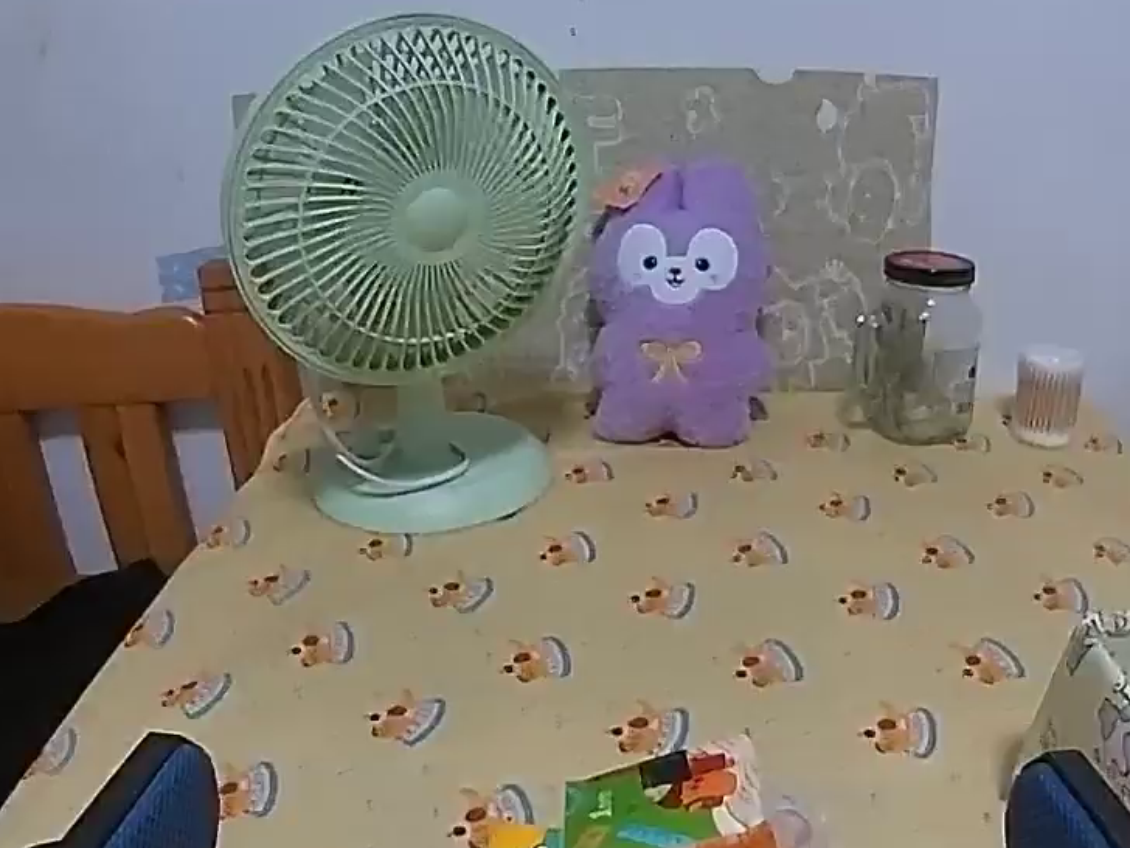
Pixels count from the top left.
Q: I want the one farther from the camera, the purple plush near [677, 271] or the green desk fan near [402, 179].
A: the purple plush
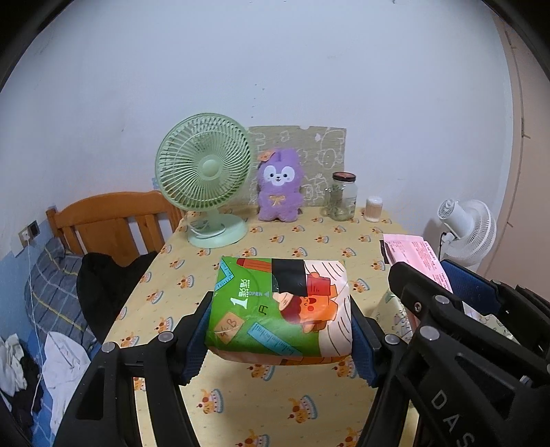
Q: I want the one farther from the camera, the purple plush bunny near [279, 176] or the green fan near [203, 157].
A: the purple plush bunny
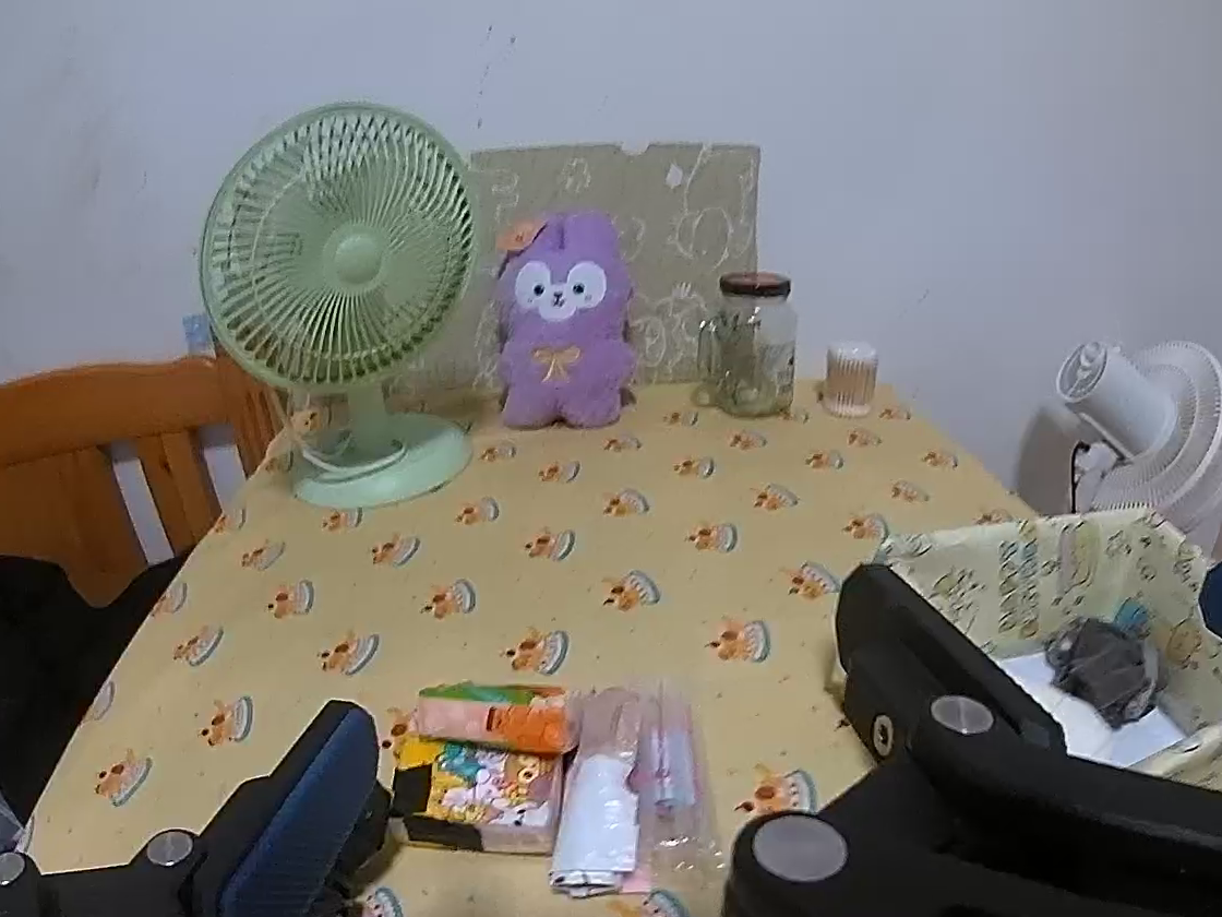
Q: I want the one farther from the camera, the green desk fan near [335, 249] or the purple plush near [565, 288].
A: the purple plush
